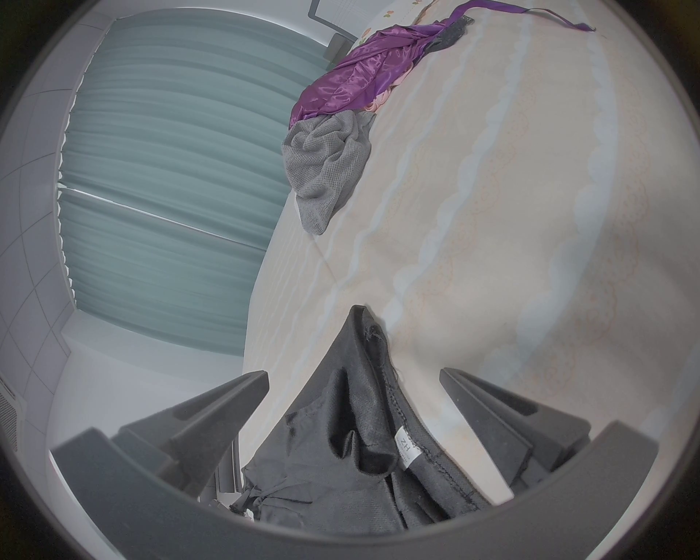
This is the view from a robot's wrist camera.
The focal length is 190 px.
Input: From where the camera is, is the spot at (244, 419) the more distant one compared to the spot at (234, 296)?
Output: No.
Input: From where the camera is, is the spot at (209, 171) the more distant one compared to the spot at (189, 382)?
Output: No.
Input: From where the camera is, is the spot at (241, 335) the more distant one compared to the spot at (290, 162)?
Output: Yes.
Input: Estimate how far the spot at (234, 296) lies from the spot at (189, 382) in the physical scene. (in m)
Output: 1.215 m.
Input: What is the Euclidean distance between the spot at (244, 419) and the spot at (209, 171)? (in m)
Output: 1.655 m.
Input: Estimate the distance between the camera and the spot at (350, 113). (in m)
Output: 0.259 m.
